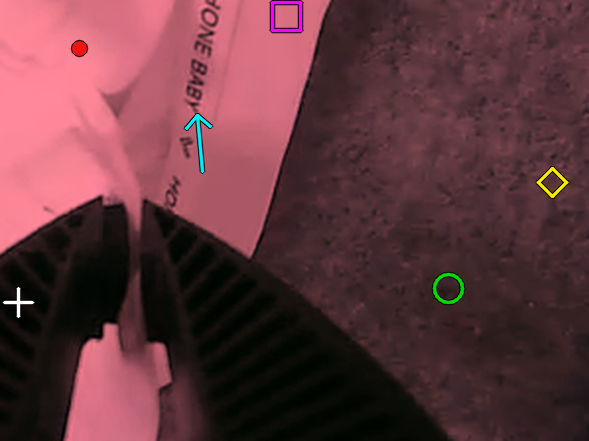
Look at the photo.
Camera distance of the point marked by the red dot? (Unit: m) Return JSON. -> {"answer_m": 0.160}
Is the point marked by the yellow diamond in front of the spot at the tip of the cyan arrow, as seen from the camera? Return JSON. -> {"answer": false}
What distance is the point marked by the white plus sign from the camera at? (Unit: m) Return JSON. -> {"answer_m": 0.106}
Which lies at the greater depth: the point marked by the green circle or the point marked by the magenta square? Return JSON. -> {"answer": "point marked by the green circle"}
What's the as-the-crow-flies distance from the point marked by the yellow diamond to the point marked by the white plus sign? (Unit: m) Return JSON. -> {"answer_m": 0.147}
